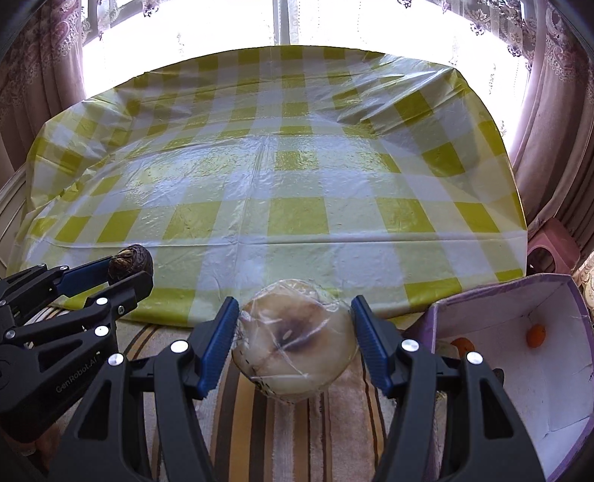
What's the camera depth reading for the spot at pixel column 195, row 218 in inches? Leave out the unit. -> 9.0
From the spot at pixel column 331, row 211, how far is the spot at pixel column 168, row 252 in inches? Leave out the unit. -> 6.6
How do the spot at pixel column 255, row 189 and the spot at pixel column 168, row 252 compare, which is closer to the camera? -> spot at pixel column 168, row 252
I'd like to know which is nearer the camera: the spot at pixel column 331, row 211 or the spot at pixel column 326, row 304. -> spot at pixel column 326, row 304
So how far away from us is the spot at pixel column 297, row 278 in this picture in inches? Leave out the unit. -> 7.1
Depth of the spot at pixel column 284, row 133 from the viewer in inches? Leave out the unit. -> 14.5
